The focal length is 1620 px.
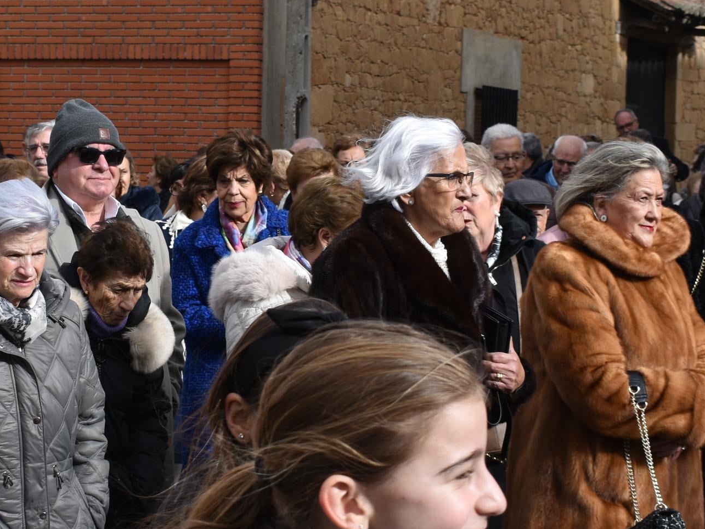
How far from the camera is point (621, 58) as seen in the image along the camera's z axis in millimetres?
24695

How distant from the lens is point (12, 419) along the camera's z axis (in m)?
4.16

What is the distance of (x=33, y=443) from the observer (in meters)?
4.17

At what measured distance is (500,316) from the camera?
4920mm

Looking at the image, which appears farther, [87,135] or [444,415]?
[87,135]

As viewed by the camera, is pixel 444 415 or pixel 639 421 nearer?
pixel 444 415

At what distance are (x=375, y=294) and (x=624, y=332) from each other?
29.8 inches

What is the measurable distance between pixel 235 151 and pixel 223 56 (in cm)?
974

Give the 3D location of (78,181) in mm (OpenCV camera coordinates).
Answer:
(-969, -293, 5687)

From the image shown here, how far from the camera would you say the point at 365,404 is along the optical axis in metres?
2.09

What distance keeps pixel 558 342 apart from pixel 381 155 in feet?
2.36

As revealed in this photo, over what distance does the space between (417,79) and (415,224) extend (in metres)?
14.3

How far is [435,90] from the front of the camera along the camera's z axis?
19.3 meters

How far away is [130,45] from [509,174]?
6.48 m

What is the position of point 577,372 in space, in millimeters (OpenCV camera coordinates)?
(617, 297, 4557)

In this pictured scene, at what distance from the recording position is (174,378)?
512 centimetres

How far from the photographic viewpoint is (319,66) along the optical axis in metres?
16.5

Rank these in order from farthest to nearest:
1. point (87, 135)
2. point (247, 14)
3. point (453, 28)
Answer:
point (453, 28) > point (247, 14) > point (87, 135)

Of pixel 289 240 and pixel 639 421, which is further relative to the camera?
pixel 289 240

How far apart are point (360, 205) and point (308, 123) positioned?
10.2m

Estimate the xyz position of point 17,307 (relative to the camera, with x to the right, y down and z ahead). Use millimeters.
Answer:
(-888, 115, 4256)

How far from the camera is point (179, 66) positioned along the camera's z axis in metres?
16.3

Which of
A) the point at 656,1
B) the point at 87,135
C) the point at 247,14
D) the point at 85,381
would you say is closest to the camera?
the point at 85,381
